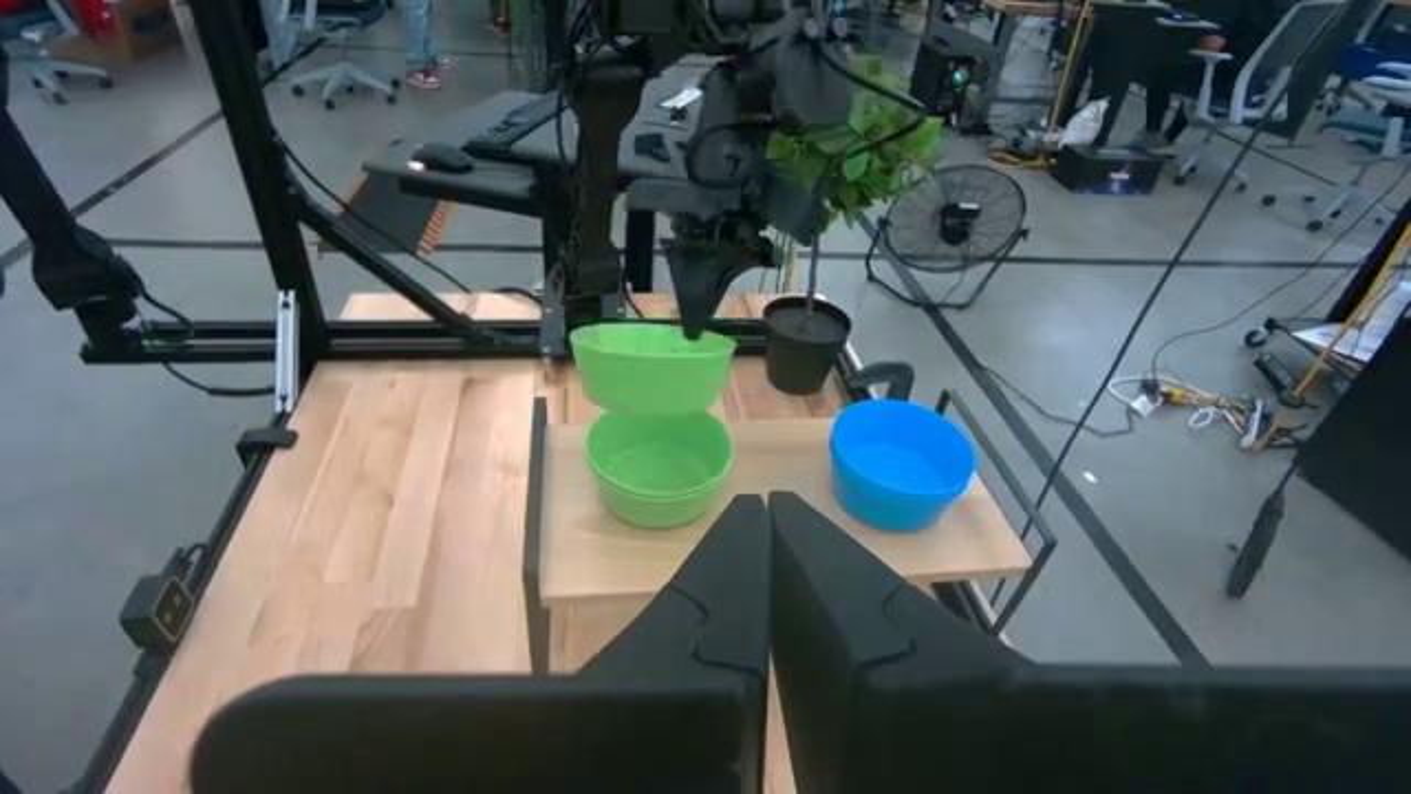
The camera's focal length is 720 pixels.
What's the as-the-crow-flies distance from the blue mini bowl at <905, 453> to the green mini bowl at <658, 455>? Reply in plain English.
The distance of the blue mini bowl at <905, 453> from the green mini bowl at <658, 455> is about 0.217 metres.
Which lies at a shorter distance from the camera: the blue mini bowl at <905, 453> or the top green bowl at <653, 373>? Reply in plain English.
Out of the blue mini bowl at <905, 453> and the top green bowl at <653, 373>, closest to the camera is the top green bowl.
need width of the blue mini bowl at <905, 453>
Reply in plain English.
For the blue mini bowl at <905, 453>, the width is 0.114 metres.
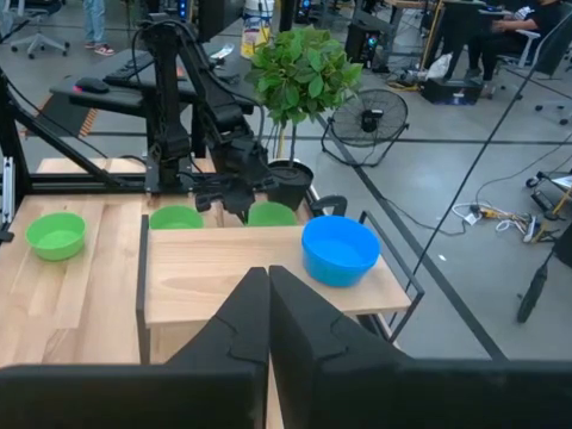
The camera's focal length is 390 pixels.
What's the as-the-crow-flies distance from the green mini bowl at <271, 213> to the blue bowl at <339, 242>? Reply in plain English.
The distance of the green mini bowl at <271, 213> from the blue bowl at <339, 242> is about 0.218 metres.
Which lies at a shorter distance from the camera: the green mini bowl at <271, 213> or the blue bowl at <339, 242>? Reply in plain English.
Out of the green mini bowl at <271, 213> and the blue bowl at <339, 242>, closest to the camera is the blue bowl.
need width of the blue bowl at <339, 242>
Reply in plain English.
For the blue bowl at <339, 242>, the width is 0.113 metres.
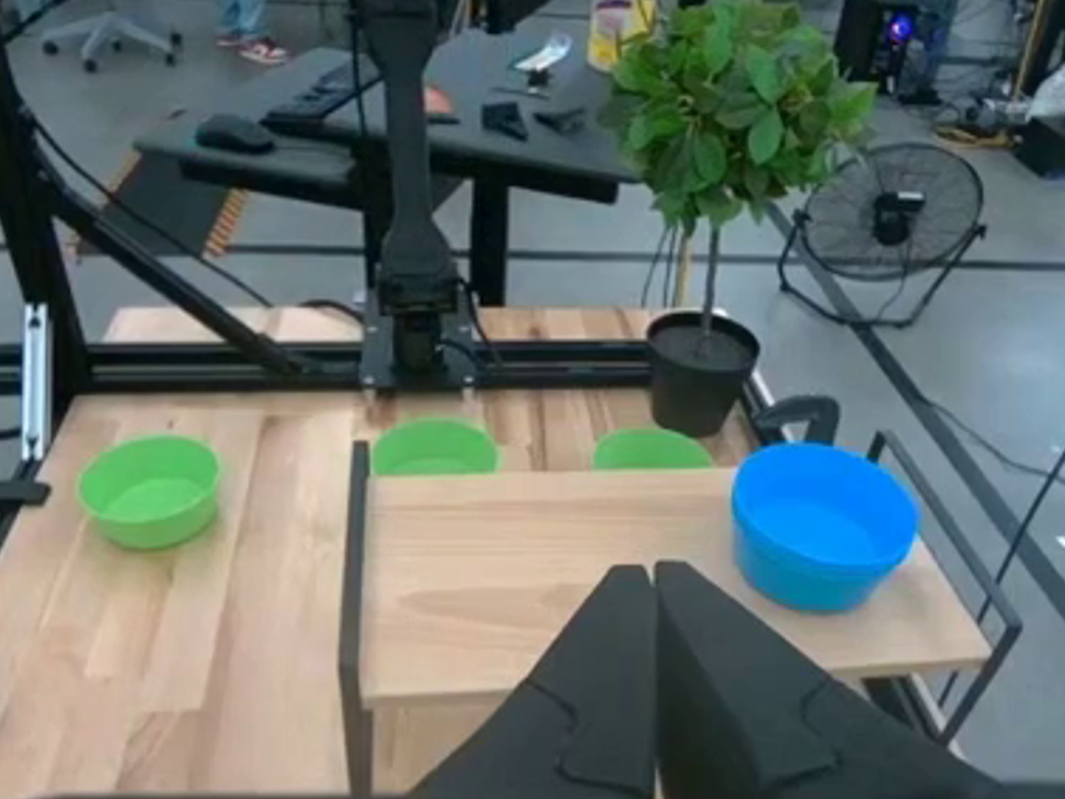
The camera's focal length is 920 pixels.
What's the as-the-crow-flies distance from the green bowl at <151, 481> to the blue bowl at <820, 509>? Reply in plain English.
The distance of the green bowl at <151, 481> from the blue bowl at <820, 509> is about 0.589 metres.
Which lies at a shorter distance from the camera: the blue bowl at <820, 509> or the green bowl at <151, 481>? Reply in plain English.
Out of the blue bowl at <820, 509> and the green bowl at <151, 481>, closest to the camera is the blue bowl.
